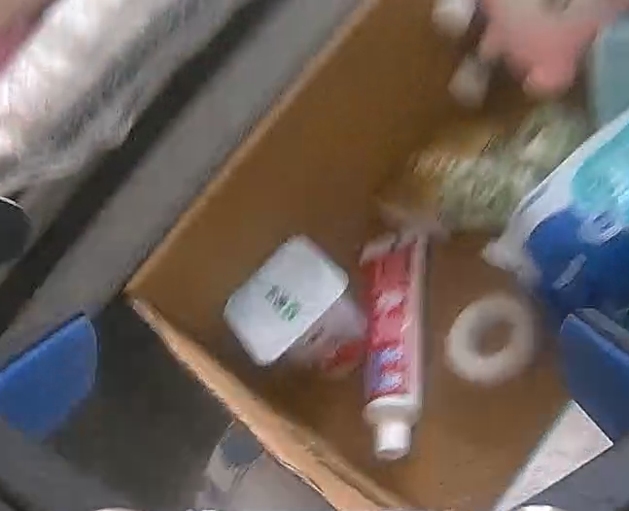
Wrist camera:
Going by depth from the camera, is the spot at 219,114 the nearer one relative to the spot at 612,159? Reply YES or NO. Answer: NO
Next, the distance between the spot at 480,156 and the open cardboard box at 295,103. (Unit: m) Tell me briefly. Answer: Somewhere around 0.113 m.
I need to know if the spot at 96,25 is closer than 0.3 m to the camera. Reply YES or NO. Answer: NO
From the camera, how far is the toothpaste tube, in m? Answer in a sentence. Answer: The camera is 0.386 m from the toothpaste tube.
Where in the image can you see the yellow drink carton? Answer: I don't see the yellow drink carton anywhere in the frame.
Find a small white box and give the pixel. Answer: 292,308
Give the pixel coordinates of a tape roll. Answer: 481,340
